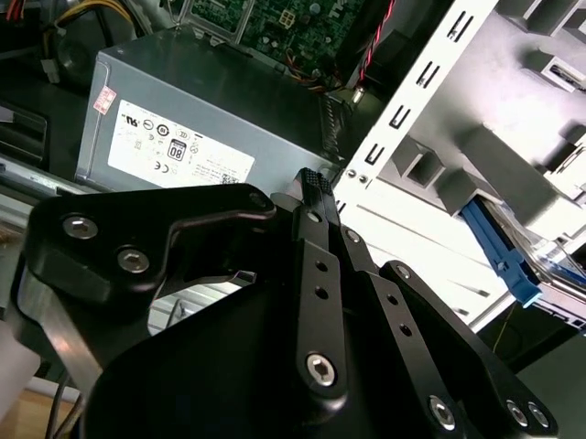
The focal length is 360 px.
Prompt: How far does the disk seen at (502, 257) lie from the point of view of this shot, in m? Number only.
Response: 0.284

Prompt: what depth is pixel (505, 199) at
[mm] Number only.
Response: 270

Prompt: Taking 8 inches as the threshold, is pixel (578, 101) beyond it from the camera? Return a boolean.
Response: True

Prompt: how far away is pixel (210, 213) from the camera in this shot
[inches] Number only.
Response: 3.8

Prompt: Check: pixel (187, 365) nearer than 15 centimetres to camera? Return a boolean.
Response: True

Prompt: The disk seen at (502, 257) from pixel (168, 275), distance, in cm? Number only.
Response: 27.6

